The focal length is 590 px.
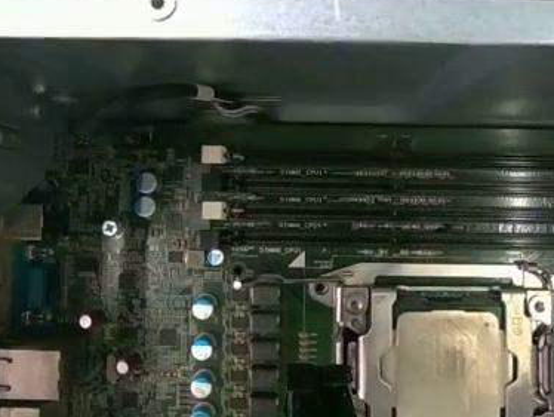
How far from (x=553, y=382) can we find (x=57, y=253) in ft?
0.639

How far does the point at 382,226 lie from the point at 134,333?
0.341 ft

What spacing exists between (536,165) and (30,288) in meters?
0.198

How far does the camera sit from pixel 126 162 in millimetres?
229

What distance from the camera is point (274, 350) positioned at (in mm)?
225

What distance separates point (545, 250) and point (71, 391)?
18.8cm

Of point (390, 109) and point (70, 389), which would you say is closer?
point (390, 109)

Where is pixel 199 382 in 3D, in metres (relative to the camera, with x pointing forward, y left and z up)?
(0.221, 0.029, -0.063)

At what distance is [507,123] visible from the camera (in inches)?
8.78

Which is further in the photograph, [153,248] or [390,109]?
[153,248]

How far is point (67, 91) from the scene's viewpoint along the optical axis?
170mm

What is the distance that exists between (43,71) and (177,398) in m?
0.136

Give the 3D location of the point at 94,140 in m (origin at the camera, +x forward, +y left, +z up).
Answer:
(0.230, 0.072, 0.027)

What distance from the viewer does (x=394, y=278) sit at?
0.227 meters

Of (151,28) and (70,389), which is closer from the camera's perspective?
(151,28)

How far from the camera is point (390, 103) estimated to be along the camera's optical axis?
192mm

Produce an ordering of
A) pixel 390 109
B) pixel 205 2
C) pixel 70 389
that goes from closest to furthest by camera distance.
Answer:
pixel 205 2, pixel 390 109, pixel 70 389

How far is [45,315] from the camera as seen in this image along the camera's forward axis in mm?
226

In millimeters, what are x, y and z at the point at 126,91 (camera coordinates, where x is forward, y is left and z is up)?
(171, 44, 35)

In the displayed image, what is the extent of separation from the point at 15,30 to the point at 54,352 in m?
0.146

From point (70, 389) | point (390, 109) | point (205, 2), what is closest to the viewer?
point (205, 2)

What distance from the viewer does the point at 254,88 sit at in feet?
0.599

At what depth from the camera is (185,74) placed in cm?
16.5
